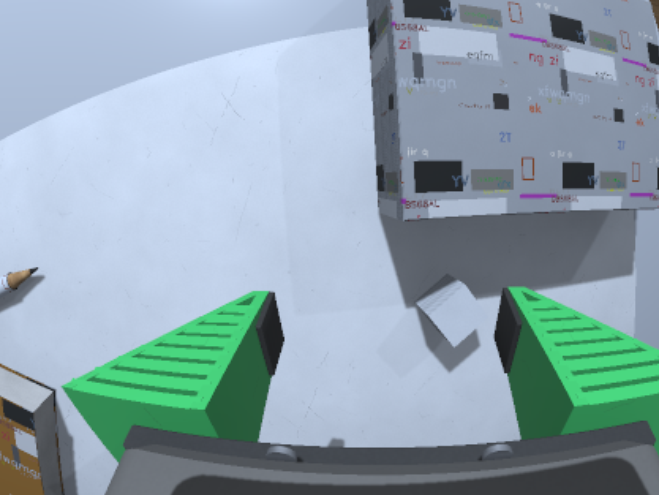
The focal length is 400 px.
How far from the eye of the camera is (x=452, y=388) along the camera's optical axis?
9.10 inches

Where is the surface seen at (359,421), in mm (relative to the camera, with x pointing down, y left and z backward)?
(106, -17, -228)

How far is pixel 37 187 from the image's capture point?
0.614ft

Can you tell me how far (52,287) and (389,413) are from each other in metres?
0.218

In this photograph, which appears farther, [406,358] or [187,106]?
[406,358]

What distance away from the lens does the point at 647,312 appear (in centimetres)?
24.2

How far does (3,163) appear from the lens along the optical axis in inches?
7.16

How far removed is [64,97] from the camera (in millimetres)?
181

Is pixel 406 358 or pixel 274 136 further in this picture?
pixel 406 358

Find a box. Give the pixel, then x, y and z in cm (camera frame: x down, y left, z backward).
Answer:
[514,97], at (-6.8, -8.1, -15.6)

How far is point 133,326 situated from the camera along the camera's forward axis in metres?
0.206

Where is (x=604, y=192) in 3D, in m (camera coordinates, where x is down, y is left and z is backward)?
(-0.029, -0.138, -0.167)

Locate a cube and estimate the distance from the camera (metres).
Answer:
(451, 309), 0.195 metres

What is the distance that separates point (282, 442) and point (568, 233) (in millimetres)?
223

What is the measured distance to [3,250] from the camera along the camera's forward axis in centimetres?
19.0

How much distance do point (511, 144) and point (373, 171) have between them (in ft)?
0.239

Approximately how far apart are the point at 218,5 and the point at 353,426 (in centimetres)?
25.4

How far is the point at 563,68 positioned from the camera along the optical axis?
15.5 centimetres
